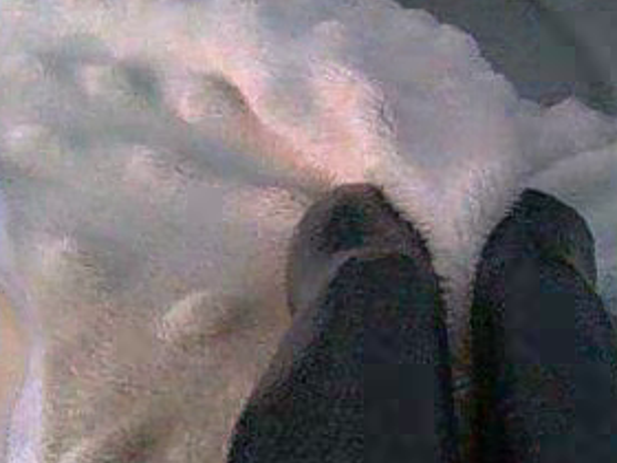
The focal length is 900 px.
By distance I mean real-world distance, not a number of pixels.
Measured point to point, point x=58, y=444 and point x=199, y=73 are 6.7 centimetres apart.
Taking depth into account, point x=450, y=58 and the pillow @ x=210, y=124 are 3.9 centimetres apart.
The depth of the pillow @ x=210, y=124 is 13.1 centimetres.
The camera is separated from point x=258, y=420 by 6.8 centimetres.
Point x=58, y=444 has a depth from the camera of 9.1 centimetres.
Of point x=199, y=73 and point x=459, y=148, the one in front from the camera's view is point x=459, y=148.
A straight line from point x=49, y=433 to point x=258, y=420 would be 3.3 centimetres long.
